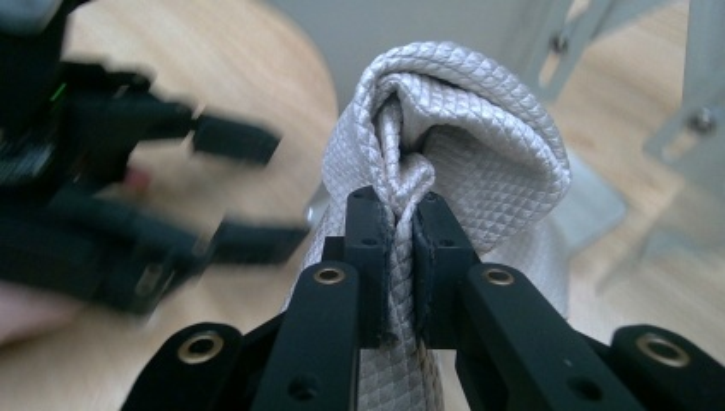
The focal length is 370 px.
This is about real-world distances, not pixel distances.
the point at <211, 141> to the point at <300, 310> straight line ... 0.142 m
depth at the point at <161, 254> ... 0.118 m
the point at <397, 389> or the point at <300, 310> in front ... The point at <300, 310>
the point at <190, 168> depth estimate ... 0.206 m
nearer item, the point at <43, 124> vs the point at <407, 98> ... The point at <407, 98>
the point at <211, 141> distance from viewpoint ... 0.180 m
